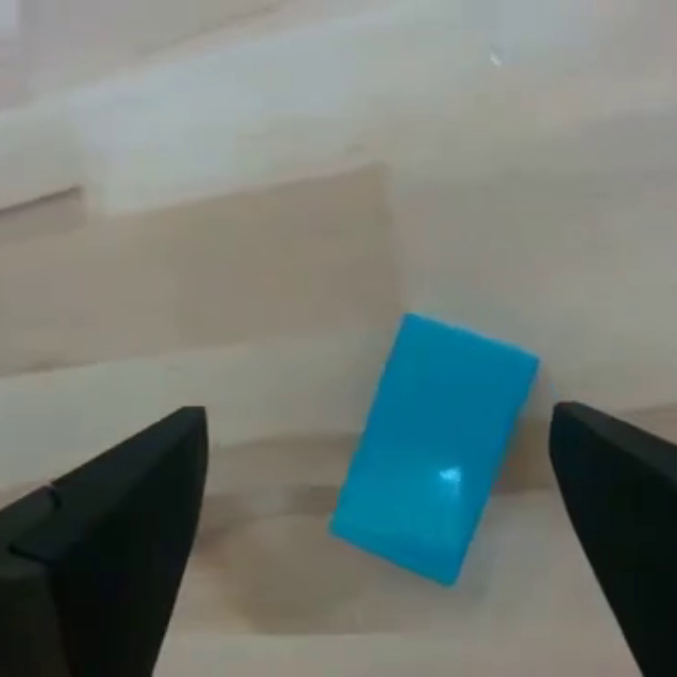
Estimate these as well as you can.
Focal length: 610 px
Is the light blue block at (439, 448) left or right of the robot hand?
right
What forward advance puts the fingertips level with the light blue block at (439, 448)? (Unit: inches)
1.8 in
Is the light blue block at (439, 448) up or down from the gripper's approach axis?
down
